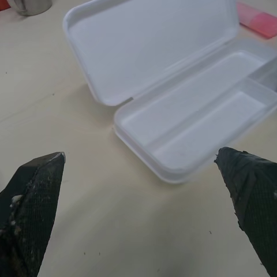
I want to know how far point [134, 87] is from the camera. 10.0in
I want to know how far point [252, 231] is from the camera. 3.1in
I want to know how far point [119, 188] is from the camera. 7.7in
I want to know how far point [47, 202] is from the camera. 3.0in
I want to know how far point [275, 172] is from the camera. 2.9in
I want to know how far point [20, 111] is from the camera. 10.4in
